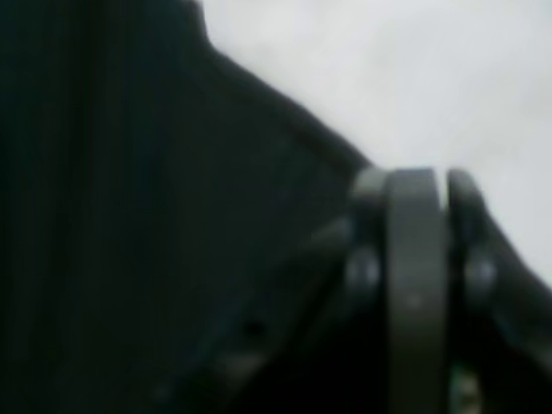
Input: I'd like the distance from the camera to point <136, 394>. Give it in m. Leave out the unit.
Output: 0.260
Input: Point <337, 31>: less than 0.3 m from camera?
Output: Yes.
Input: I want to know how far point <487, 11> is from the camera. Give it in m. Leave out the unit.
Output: 0.190
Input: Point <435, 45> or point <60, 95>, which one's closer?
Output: point <435, 45>
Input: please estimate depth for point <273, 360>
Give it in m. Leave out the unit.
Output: 0.078
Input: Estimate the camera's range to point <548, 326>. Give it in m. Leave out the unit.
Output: 0.077
